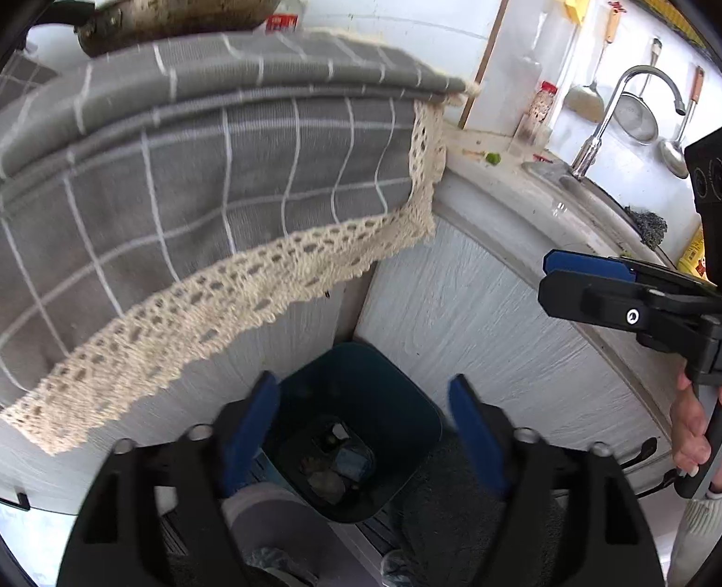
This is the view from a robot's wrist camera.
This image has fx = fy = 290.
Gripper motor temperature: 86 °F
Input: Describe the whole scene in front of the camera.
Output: The camera looks down into a kitchen corner where a dark bin with some trash in it sits on the floor beside pale wood-grain cabinets. A grey checked cloth with a cream lace edge hangs on the left, and a metal pan rests above it. On the right are a sink with a curved tap, some utensils hanging on the wall, and a hand holding a second black and blue gripper.
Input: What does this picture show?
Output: It shows a kitchen corner seen from a gripper's camera, with an open dark bin on the floor, a lace-edged checked cloth on the left and a sink on the right.
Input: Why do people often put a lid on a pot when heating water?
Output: A lid keeps heat in, so the water boils sooner.
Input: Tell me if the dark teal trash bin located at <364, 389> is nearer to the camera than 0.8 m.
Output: yep
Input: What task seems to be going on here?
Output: Someone seems to be using hand-held grippers to throw something away or handle the bin.
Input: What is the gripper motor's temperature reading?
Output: 86 °F
